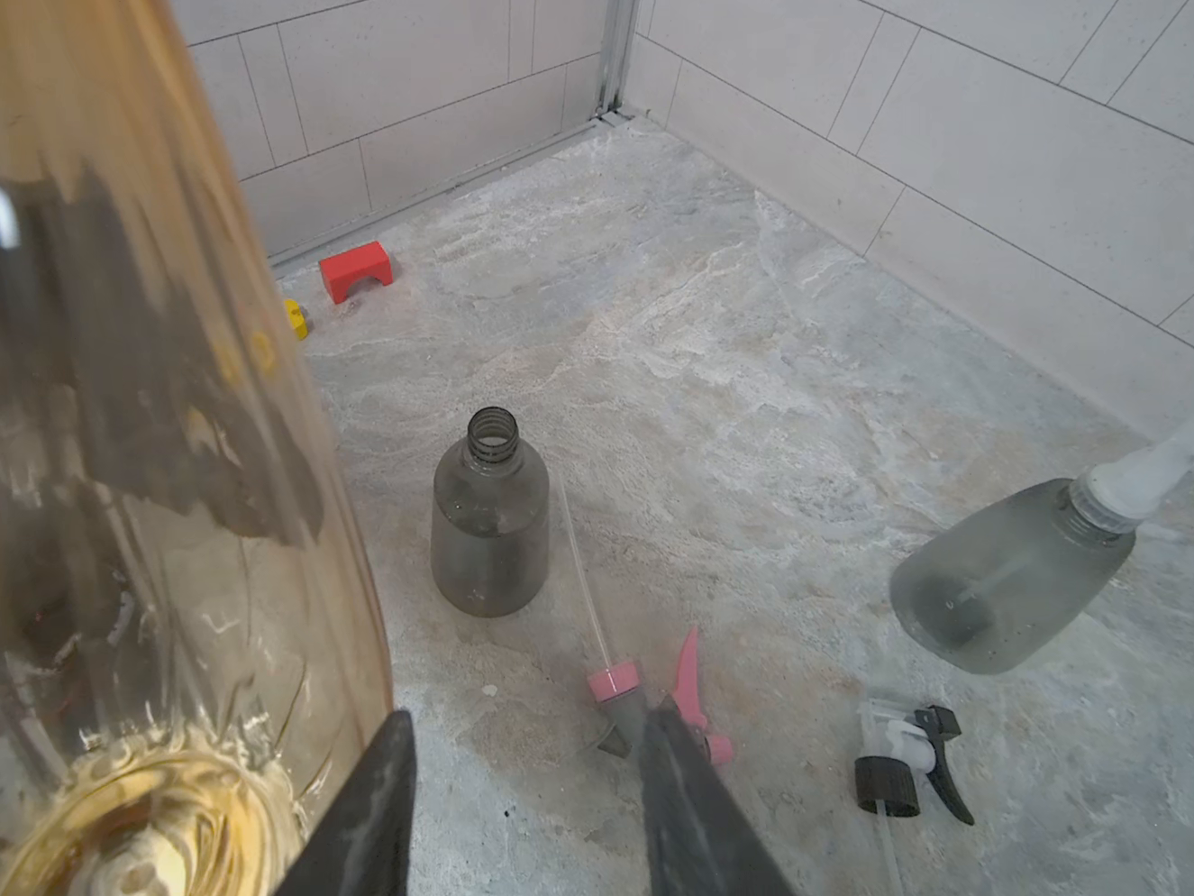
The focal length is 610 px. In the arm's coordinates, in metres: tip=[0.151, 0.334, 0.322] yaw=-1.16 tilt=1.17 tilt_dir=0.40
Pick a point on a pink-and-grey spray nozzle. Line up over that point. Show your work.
Pink-and-grey spray nozzle: pixel (624, 705)
Where the gripper would land: (514, 890)
Gap right in the image ≈ 0.065 m
Gap up in the image ≈ 0.084 m
Image right, in the arm's axes = (cos(yaw), sin(yaw)) = (cos(-1.16), sin(-1.16)) = (0.399, -0.917)
Image up, in the arm's axes = (-sin(yaw), cos(yaw)) = (0.917, 0.399)
Move = gap right × image right + gap up × image up = 0.065 × (0.399, -0.917) + 0.084 × (0.917, 0.399) = (0.103, -0.026) m
Goal = tip + move = (0.151, 0.334) + (0.103, -0.026) = (0.254, 0.308) m
Length of the move = √(0.103² + (-0.026)²) = 0.106 m
Already lined up (within 0.02 m)? 0.106 ≥ 0.02, so no
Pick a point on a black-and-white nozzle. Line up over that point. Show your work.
Black-and-white nozzle: pixel (906, 754)
Where the gripper would land: (514, 890)
Gap right in the image ≈ 0.242 m
Gap up in the image ≈ 0.065 m
Image right, in the arm's axes = (cos(yaw), sin(yaw)) = (cos(-1.16), sin(-1.16)) = (0.399, -0.917)
Image up, in the arm's axes = (-sin(yaw), cos(yaw)) = (0.917, 0.399)
Move = gap right × image right + gap up × image up = 0.242 × (0.399, -0.917) + 0.065 × (0.917, 0.399) = (0.156, -0.196) m
Goal = tip + move = (0.151, 0.334) + (0.156, -0.196) = (0.307, 0.138) m
Length of the move = √(0.156² + (-0.196)²) = 0.251 m
Already lined up (within 0.02 m)? 0.251 ≥ 0.02, so no
